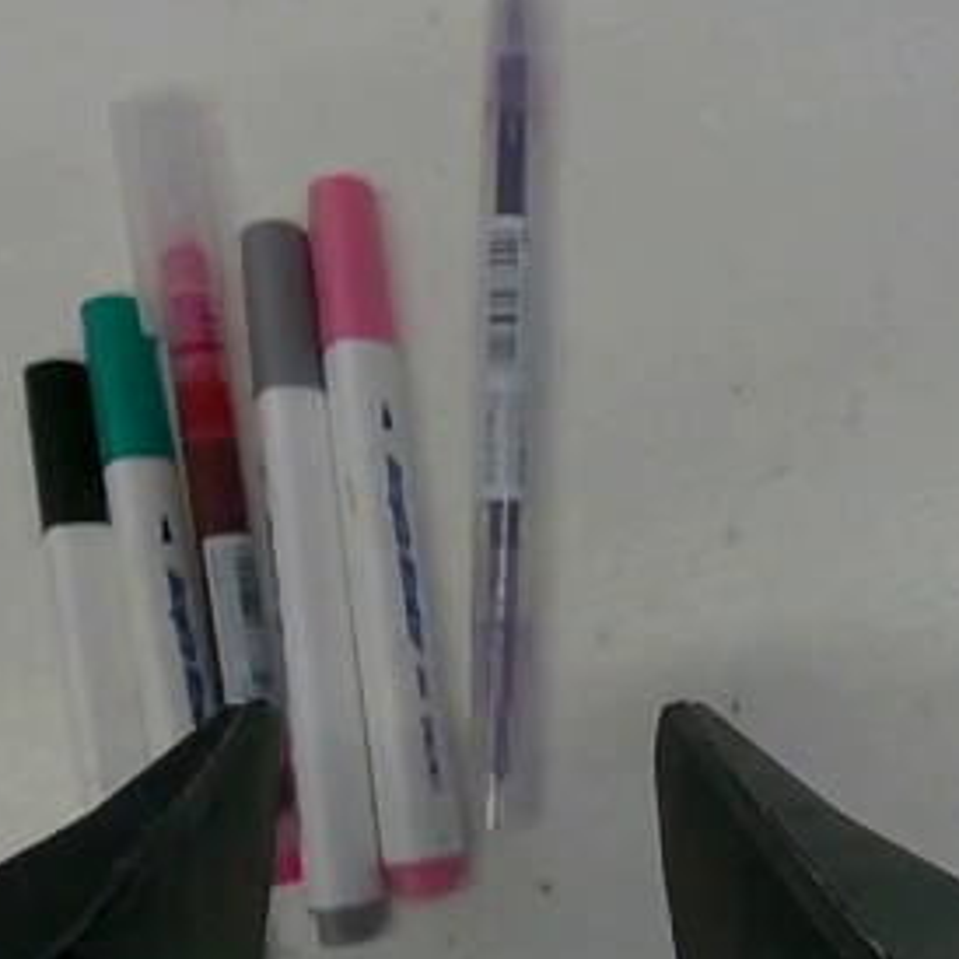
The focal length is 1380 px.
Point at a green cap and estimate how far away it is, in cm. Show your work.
Location: (124, 355)
Edges: (113, 297), (138, 456)
Size in the image = sqrt((138 - 113)^2 + (456 - 297)^2) = 161 px
Physical size ≈ 2.9 cm
Distance from the camera = focal length * physical size / size in the image = 1380 * 2.9 / 161 = 24.9 cm
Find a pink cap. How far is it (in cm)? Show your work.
Location: (344, 204)
Edges: (340, 175), (359, 339)
Size in the image = sqrt((359 - 340)^2 + (339 - 175)^2) = 165 px
Physical size ≈ 3.0 cm
Distance from the camera = focal length * physical size / size in the image = 1380 * 3.0 / 165 = 25.1 cm
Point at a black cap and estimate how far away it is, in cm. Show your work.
Location: (64, 421)
Edges: (54, 363), (75, 523)
Size in the image = sqrt((75 - 54)^2 + (523 - 363)^2) = 161 px
Physical size ≈ 2.9 cm
Distance from the camera = focal length * physical size / size in the image = 1380 * 2.9 / 161 = 24.9 cm
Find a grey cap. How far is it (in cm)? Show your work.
Location: (274, 246)
Edges: (273, 220), (287, 388)
Size in the image = sqrt((287 - 273)^2 + (388 - 220)^2) = 169 px
Physical size ≈ 3.0 cm
Distance from the camera = focal length * physical size / size in the image = 1380 * 3.0 / 169 = 24.5 cm
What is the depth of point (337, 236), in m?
0.24
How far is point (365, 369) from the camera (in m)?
0.23
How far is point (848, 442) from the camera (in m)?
0.23
